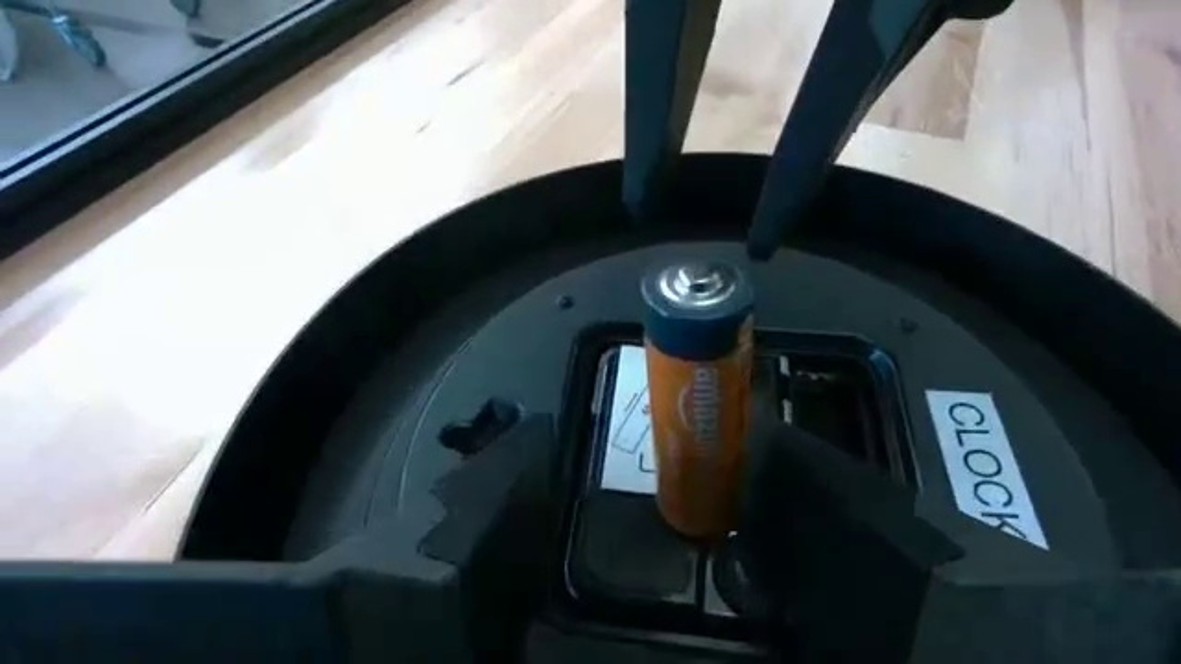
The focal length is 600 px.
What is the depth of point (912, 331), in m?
0.13
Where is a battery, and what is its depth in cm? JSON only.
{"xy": [698, 294], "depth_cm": 7.4}
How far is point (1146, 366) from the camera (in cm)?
12.6
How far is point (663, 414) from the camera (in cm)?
8.6
